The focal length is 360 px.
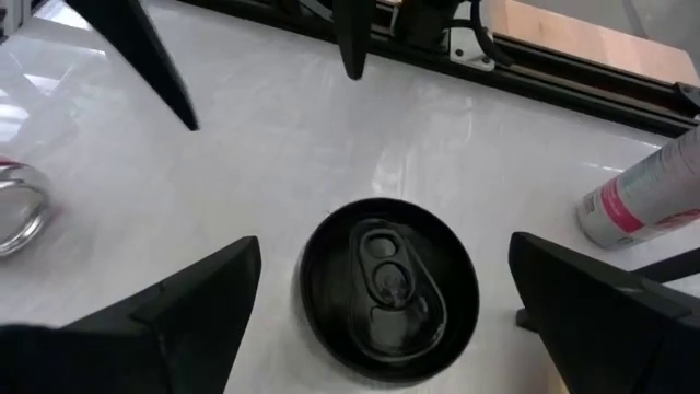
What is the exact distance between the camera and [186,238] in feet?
0.83

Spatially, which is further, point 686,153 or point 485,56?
point 485,56

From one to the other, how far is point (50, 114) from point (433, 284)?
0.32 m

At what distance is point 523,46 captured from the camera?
1.308 ft

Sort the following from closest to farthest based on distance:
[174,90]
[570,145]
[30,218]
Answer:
[174,90] → [30,218] → [570,145]

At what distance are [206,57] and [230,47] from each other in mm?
27

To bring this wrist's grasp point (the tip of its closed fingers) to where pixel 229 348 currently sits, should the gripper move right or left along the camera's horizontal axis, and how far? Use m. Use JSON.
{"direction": "left", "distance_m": 0.041}

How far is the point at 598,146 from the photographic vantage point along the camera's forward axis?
379mm

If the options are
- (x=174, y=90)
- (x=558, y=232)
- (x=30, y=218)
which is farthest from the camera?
(x=558, y=232)

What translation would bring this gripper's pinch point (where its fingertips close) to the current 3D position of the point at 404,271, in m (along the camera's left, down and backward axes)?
(-0.029, 0.034, -0.142)

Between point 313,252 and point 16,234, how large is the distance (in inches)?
7.23

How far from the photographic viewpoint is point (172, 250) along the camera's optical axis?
0.807 ft

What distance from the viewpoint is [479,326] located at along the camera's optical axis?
0.26 m

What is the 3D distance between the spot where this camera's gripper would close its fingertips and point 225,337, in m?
0.05

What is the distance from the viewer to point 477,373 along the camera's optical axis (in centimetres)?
24.4

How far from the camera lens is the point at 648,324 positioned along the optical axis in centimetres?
6.0

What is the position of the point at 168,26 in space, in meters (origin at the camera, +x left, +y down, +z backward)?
(0.176, -0.168, -0.346)

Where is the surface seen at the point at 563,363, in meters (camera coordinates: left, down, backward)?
(-0.050, 0.039, -0.082)

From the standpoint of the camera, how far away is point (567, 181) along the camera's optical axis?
0.35 m

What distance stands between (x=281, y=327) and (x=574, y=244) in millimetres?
260

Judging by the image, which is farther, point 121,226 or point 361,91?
point 361,91

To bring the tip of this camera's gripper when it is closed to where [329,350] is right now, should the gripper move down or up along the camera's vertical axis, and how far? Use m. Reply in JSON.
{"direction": "down", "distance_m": 0.079}

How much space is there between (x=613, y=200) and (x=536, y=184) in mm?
62

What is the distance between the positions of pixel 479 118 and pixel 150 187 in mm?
309

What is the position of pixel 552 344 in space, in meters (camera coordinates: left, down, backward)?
(-0.050, 0.036, -0.086)

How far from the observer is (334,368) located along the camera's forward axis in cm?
22.9
